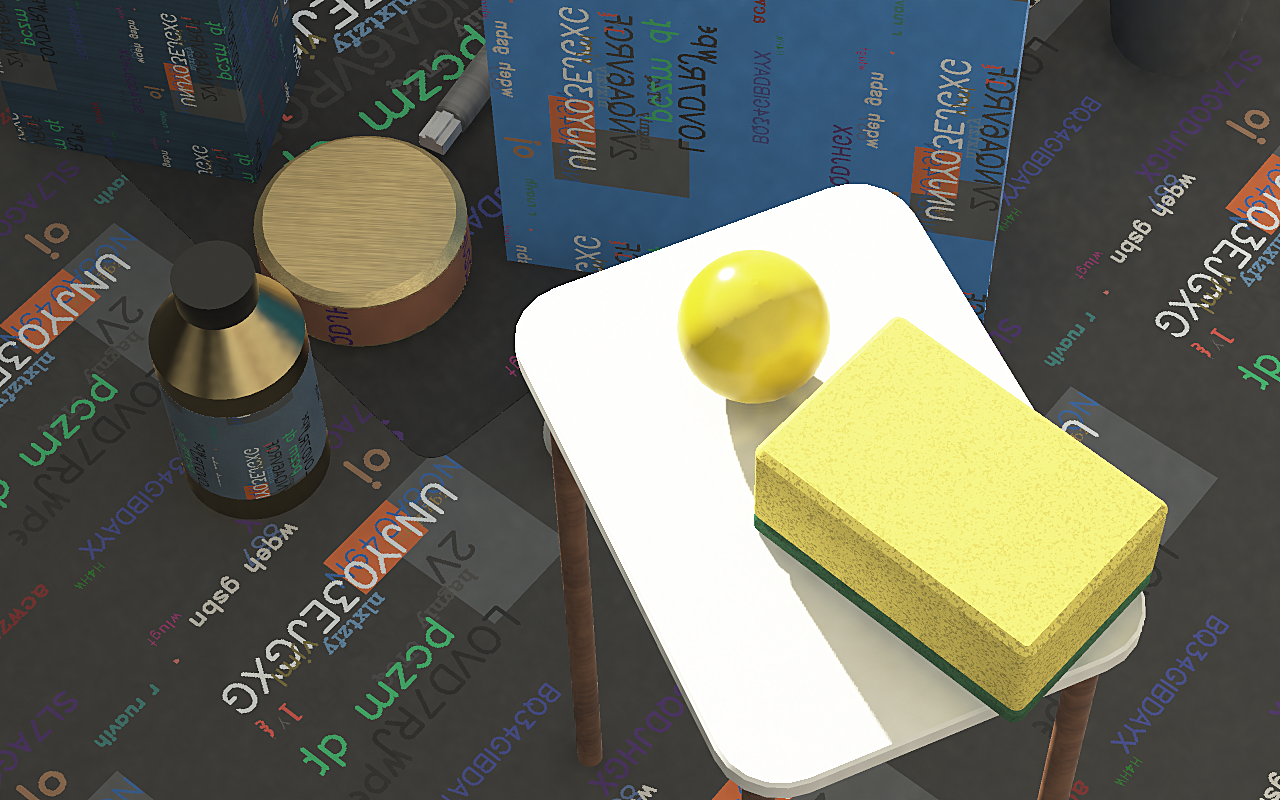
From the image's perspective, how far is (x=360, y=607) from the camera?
1.093 m

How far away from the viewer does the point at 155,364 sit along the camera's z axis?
105.2 cm

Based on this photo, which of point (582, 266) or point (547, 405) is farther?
point (582, 266)

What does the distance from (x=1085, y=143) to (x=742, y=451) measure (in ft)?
1.456

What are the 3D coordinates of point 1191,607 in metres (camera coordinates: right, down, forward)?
(0.207, 0.078, 1.086)

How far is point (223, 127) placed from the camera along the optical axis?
46.21 inches

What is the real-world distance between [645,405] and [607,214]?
1.079 feet

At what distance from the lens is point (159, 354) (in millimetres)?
1050

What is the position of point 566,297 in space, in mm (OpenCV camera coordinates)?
(-21, -30, 839)

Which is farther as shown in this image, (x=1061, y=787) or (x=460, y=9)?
(x=460, y=9)

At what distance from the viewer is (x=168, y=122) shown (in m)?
1.180

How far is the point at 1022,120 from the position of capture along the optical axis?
1214 mm

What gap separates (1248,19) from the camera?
1.241 meters

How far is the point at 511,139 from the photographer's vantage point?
1110 mm

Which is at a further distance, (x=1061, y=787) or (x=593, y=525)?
(x=593, y=525)

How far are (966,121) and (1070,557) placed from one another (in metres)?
0.336

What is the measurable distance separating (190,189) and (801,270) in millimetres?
468
